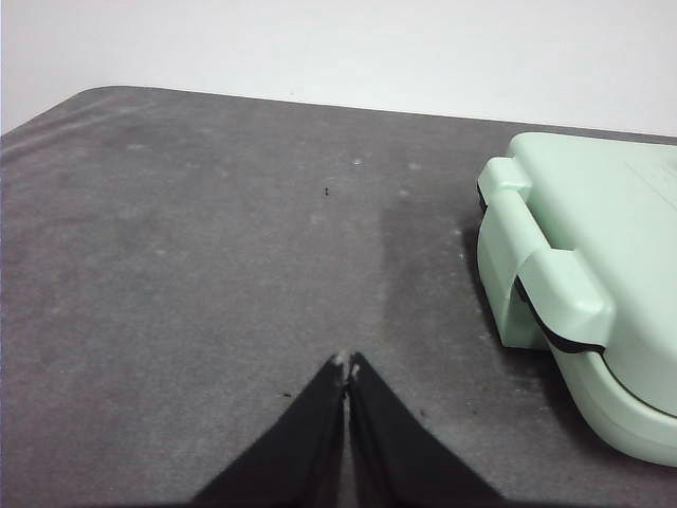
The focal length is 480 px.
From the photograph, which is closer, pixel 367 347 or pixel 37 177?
pixel 367 347

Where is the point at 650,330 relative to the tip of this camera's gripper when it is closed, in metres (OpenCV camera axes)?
(0.122, 0.001, 0.072)

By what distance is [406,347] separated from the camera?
29.4cm

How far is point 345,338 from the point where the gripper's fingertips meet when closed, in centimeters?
17.5

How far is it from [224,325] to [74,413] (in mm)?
90

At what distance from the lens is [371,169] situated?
0.514 metres

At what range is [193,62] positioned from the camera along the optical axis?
2.193ft

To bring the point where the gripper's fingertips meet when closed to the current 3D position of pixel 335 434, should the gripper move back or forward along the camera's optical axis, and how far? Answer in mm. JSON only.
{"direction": "back", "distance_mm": 24}

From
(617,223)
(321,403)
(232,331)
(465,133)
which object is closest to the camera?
(321,403)

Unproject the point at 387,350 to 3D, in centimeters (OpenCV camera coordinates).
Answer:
(2.5, 5.8, 29.0)

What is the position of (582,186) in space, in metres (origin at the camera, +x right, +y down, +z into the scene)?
(0.145, -0.042, 0.297)

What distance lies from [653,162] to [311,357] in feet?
0.910

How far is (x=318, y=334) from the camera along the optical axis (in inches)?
11.67

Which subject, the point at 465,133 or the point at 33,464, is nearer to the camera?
the point at 33,464

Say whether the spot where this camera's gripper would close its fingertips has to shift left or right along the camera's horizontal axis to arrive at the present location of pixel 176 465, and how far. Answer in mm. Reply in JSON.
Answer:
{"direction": "left", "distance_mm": 78}

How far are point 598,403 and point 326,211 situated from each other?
0.888 feet

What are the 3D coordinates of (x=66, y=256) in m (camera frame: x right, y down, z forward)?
(-0.198, 0.001, 0.341)

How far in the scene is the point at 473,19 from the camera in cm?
62.7

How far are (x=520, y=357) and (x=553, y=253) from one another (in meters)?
0.080

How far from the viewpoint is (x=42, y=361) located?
262 millimetres

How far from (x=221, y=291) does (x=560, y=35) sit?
571mm

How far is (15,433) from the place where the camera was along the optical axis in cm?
22.5

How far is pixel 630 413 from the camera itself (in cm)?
20.4

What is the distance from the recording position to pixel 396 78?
670 mm

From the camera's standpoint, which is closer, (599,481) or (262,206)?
(599,481)

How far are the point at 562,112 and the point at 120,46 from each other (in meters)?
0.622

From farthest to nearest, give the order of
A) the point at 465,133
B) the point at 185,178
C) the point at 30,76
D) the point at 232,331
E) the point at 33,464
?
1. the point at 30,76
2. the point at 465,133
3. the point at 185,178
4. the point at 232,331
5. the point at 33,464
